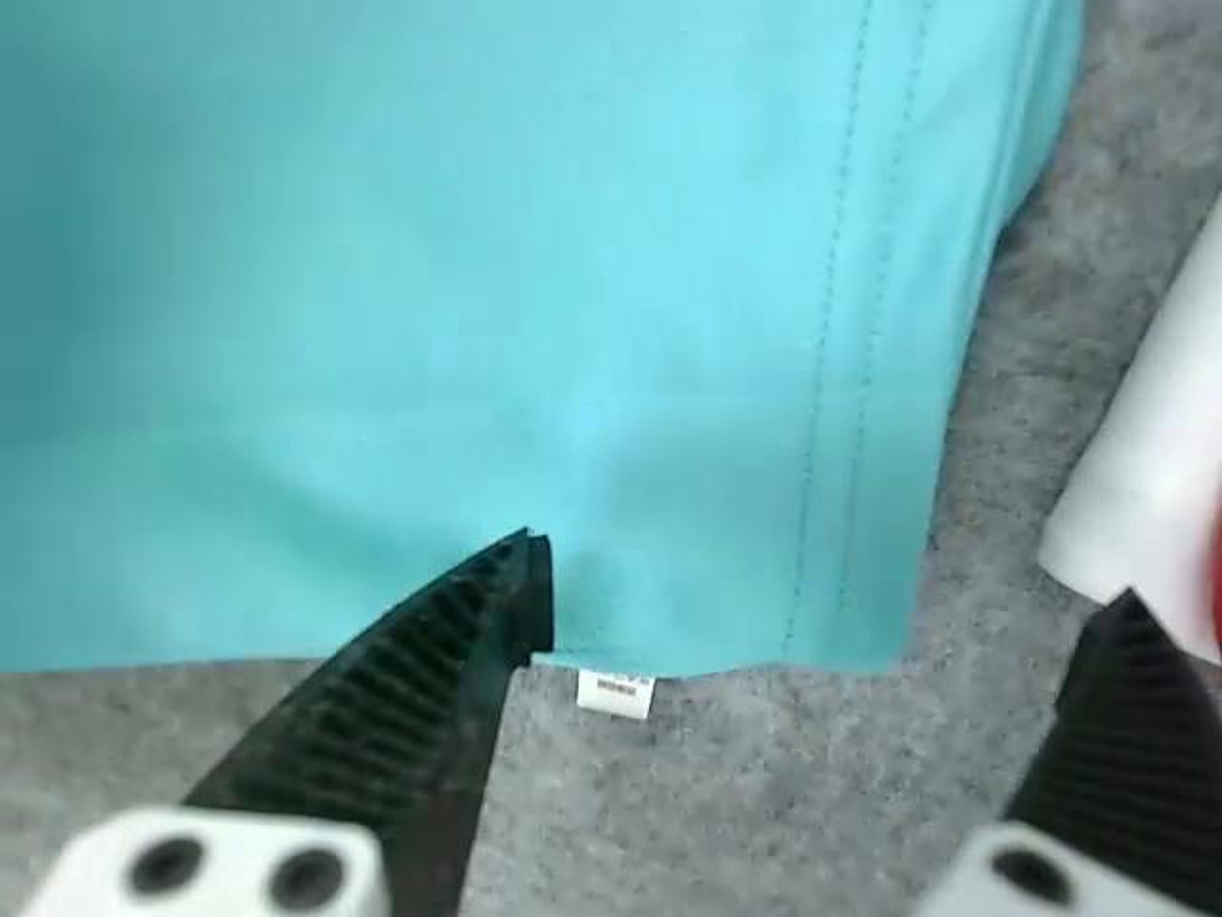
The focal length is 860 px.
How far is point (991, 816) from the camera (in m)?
0.177
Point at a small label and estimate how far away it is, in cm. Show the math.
Location: (615, 692)
Endpoints: (577, 690), (651, 700)
Size in pixels = √((651 − 577)² + (700 − 690)²) = 75 px
Physical size ≈ 1.4 cm
Depth = focal length × physical size / size in pixels = 860 × 1.4 / 75 = 16.1 cm
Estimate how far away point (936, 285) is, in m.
0.140
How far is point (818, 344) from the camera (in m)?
0.144
